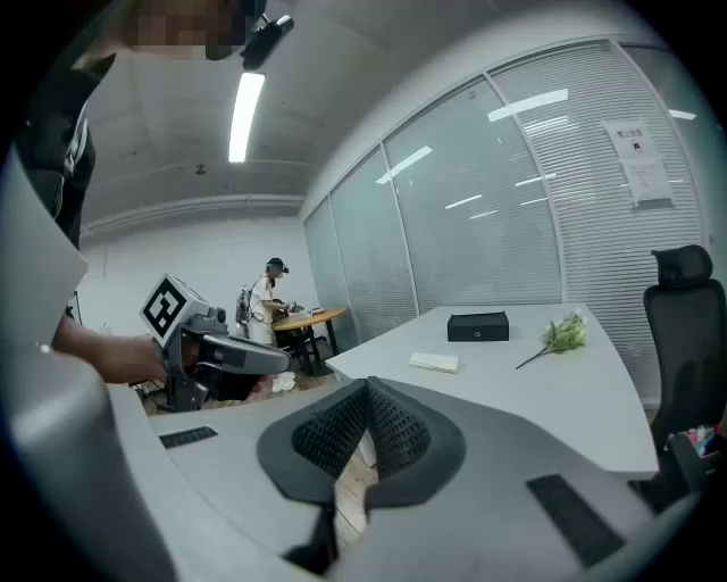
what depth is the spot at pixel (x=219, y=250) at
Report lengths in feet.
Depth: 7.6 feet.
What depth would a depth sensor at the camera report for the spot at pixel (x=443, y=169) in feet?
It's 3.6 feet away.
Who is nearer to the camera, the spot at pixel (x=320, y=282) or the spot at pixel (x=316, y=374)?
The spot at pixel (x=316, y=374), by the look of it.
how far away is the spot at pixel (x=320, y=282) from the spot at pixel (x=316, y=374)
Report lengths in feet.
Best guess: 5.0 feet.
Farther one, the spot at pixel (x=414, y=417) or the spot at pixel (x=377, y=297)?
The spot at pixel (x=377, y=297), by depth.
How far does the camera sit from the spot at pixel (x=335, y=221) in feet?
Its depth is about 7.5 feet.
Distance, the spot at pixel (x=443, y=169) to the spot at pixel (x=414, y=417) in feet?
Roughly 5.0 feet.
